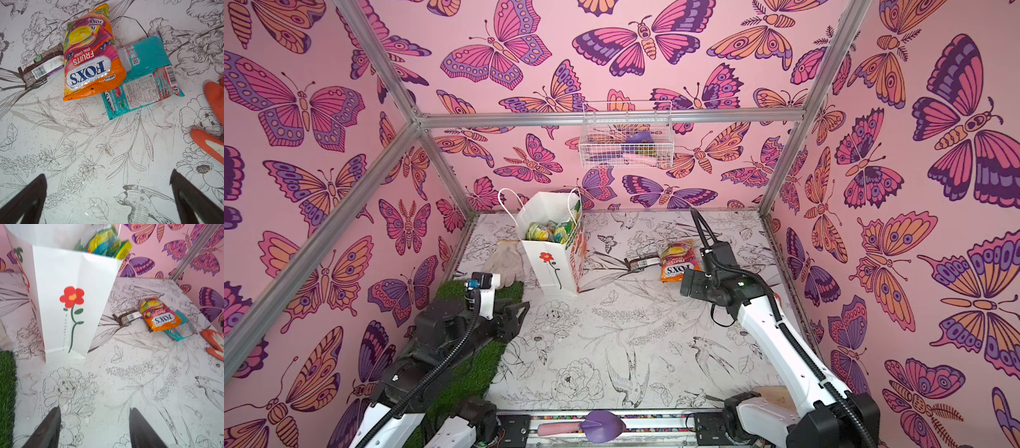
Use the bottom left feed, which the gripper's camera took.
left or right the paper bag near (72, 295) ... left
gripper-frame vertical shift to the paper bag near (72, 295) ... 5.1 centimetres up
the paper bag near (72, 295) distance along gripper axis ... 15.6 centimetres
